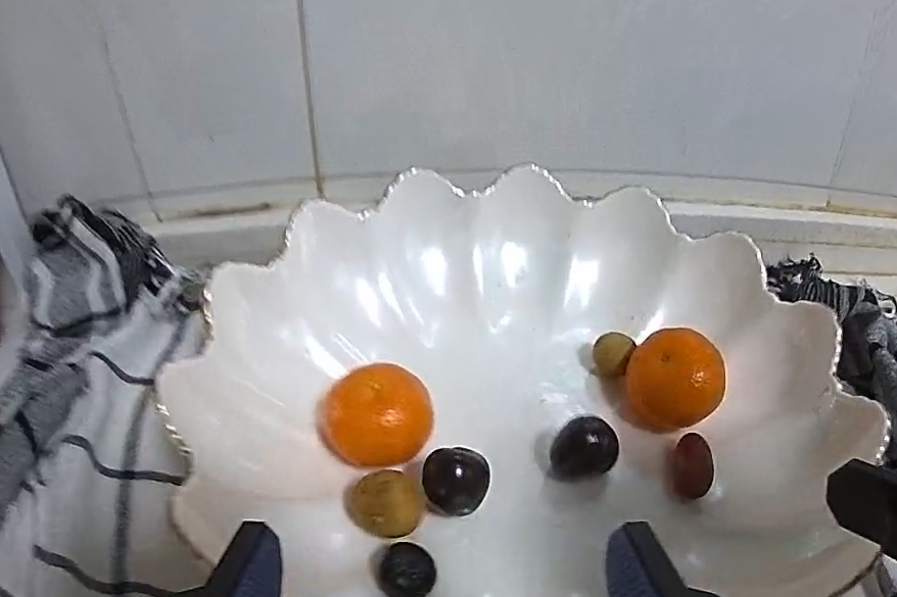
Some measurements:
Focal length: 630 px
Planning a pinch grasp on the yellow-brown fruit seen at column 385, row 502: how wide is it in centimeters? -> approx. 3.3 cm
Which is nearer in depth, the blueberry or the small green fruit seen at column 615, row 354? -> the blueberry
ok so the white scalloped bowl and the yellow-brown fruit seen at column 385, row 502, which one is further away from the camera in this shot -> the white scalloped bowl
